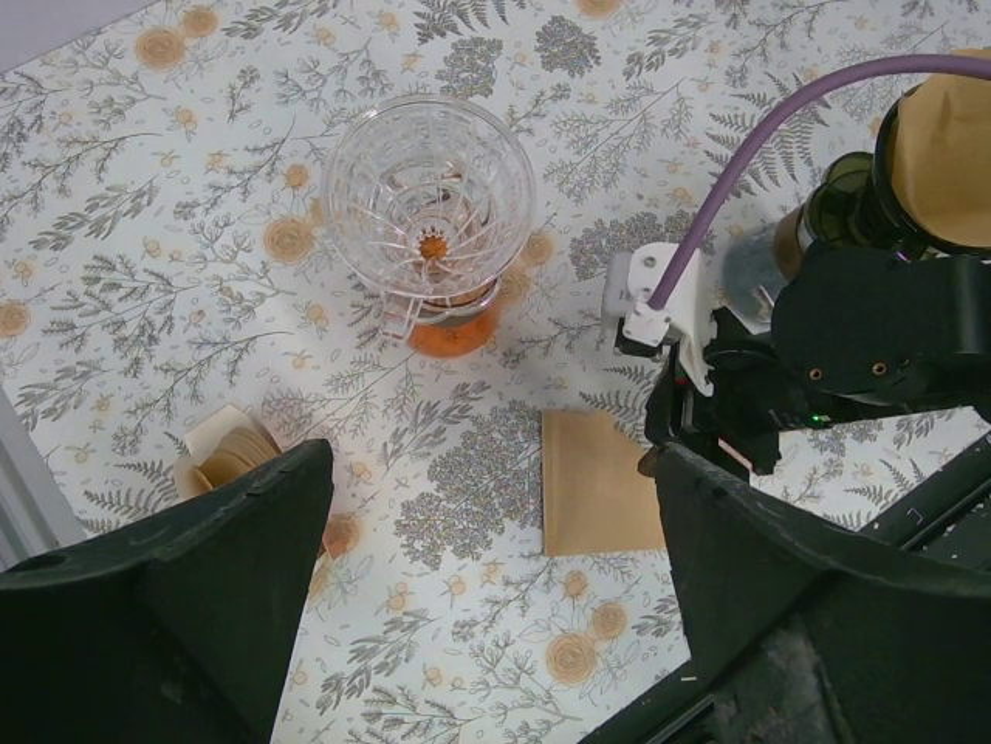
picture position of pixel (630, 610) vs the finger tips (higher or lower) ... Lower.
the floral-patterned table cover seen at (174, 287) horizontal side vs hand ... Left.
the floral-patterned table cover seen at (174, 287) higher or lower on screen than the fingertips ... Higher.
